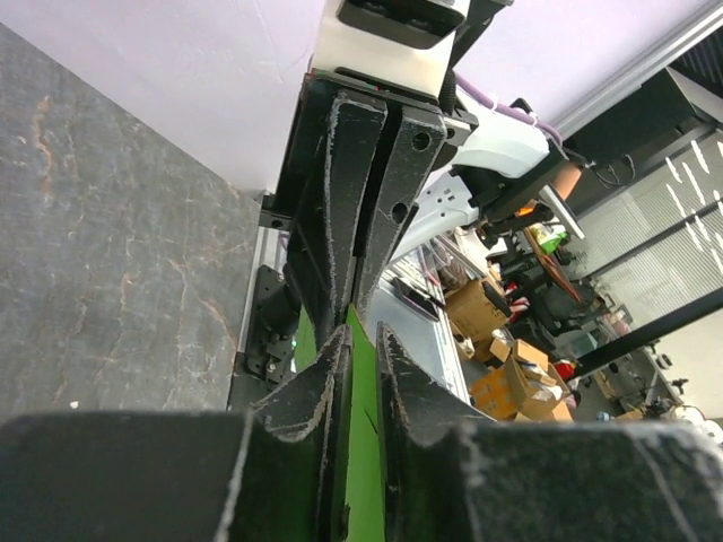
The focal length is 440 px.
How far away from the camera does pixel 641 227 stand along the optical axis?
4137 mm

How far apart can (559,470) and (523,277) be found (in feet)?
14.139

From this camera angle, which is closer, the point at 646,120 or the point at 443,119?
the point at 443,119

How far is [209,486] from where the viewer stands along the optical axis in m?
0.038

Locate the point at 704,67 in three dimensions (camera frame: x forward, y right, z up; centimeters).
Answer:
(385.9, 295.3, 180.3)

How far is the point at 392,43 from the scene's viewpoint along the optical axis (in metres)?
0.184

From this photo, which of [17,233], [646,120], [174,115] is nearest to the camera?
[17,233]

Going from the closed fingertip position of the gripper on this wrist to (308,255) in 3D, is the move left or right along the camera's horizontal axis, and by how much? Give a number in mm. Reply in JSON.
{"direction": "left", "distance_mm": 28}

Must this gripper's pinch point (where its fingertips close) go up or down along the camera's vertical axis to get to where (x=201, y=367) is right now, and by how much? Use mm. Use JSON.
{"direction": "down", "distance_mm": 92}

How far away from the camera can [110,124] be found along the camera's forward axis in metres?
0.627

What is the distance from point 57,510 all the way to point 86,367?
0.468 m

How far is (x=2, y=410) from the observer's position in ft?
1.157

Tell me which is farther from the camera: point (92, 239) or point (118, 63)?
point (118, 63)

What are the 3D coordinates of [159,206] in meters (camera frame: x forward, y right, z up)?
(0.613, -0.290, 0.092)

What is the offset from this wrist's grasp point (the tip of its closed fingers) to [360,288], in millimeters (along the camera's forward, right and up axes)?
(49, -1, 12)

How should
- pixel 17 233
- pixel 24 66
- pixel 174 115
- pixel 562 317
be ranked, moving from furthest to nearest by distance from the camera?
1. pixel 562 317
2. pixel 174 115
3. pixel 24 66
4. pixel 17 233

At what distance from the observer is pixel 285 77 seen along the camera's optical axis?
71.3 cm

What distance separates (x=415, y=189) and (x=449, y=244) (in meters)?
1.269

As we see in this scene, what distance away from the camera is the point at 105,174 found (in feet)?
1.874

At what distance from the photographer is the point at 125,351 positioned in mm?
458

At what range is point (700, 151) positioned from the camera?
4063 millimetres

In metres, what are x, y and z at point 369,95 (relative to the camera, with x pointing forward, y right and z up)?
(0.184, 0.001, 0.074)

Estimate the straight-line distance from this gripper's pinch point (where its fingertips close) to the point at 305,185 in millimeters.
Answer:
95

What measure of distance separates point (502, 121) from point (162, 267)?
432 mm

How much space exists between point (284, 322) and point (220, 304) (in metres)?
0.088

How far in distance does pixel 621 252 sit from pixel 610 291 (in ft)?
1.284
